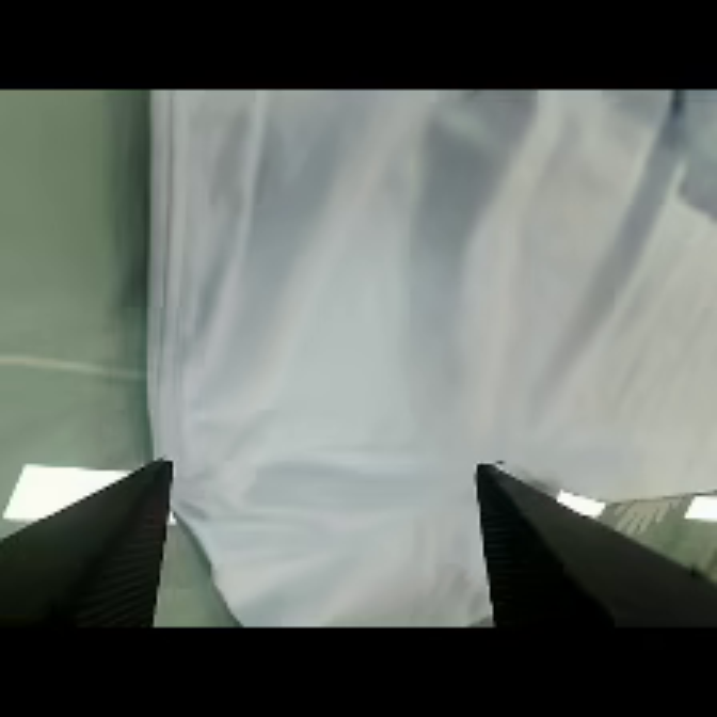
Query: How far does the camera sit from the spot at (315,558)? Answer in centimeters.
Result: Close to 30.8 cm.
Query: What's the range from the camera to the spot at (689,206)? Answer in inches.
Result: It's about 14.6 in away.
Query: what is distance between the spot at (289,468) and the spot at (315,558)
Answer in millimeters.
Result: I'd say 52 mm.
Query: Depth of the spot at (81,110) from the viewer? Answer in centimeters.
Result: Roughly 18.2 cm.
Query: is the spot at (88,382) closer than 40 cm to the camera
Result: Yep
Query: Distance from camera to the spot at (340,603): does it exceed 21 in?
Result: Nope
